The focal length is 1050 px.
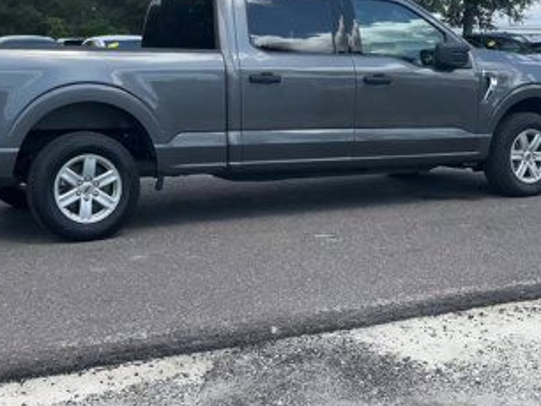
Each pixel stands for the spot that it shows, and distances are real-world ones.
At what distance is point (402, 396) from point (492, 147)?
17.2 ft

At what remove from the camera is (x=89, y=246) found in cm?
751

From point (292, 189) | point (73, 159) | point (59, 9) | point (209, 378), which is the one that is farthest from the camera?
point (59, 9)

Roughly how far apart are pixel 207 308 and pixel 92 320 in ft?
2.13

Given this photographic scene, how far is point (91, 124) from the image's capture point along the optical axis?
769cm

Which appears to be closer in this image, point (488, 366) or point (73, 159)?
point (488, 366)

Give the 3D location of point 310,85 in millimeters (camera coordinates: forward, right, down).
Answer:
(8385, 318, -942)

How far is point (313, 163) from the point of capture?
8.51m

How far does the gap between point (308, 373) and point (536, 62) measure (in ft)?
18.9

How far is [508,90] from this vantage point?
944cm

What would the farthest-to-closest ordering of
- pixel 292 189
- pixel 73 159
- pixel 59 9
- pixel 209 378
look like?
pixel 59 9
pixel 292 189
pixel 73 159
pixel 209 378

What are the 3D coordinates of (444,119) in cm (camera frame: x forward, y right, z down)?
(916, 151, -73)

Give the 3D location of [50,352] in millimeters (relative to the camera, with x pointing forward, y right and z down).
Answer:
(5069, -1062, 719)

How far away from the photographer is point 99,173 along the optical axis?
774 cm

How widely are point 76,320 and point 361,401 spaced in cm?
176

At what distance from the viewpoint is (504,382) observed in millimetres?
4859

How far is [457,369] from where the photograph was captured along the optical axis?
4987 millimetres

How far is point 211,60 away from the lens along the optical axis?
26.2 feet

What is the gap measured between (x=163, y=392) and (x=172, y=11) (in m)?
5.06

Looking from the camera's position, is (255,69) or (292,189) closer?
(255,69)

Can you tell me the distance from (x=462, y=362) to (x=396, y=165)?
4.08m

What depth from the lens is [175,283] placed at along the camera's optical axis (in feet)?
21.0

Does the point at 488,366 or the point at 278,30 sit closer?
the point at 488,366
